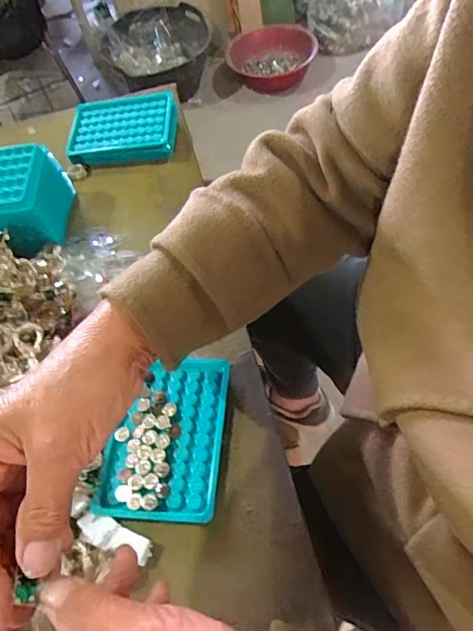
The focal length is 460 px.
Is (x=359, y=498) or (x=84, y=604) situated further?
(x=359, y=498)

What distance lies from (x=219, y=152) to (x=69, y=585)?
1688 millimetres

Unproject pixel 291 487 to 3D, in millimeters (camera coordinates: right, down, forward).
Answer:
(43, 131, 353)

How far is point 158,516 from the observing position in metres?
0.347

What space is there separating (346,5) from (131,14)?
32.30 inches

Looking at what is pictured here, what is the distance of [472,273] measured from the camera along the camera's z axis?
210 millimetres

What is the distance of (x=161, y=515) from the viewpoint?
13.64 inches

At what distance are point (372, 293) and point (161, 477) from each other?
212mm

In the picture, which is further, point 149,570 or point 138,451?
point 138,451

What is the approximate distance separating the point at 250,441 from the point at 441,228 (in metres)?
0.233

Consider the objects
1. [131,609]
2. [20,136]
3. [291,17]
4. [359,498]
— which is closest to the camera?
[131,609]

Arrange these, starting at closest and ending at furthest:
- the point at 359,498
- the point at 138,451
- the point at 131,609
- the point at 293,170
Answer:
the point at 131,609, the point at 293,170, the point at 138,451, the point at 359,498

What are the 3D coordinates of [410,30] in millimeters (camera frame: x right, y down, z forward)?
(91, -149, 228)

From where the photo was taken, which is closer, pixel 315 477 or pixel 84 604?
pixel 84 604

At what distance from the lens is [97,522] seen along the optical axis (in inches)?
13.80

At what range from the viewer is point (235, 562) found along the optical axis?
328 millimetres

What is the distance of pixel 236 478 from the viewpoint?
1.182 feet

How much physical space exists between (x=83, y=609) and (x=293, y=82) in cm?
190.1

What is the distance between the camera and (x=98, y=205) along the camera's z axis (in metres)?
0.533

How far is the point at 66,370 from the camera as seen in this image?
234mm

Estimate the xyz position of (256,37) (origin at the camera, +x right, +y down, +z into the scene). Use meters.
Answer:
(0.081, -1.130, 1.802)

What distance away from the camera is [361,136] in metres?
0.265

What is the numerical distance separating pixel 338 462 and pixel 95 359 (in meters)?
0.288
